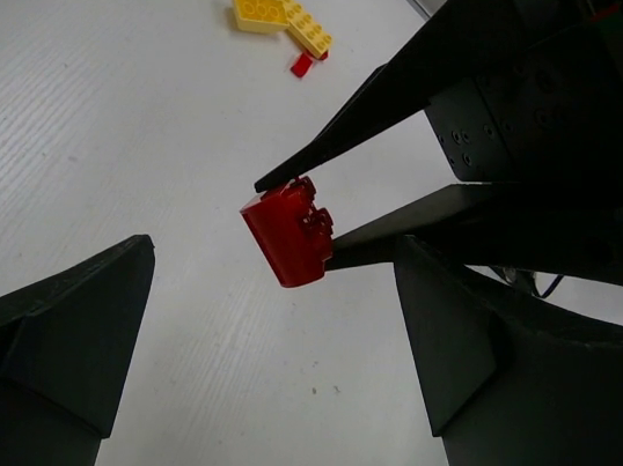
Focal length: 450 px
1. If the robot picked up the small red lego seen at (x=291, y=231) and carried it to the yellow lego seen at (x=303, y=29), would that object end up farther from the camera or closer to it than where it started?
farther
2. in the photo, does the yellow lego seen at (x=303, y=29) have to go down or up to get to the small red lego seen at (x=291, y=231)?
down
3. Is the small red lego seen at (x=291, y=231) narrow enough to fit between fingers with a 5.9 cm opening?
yep
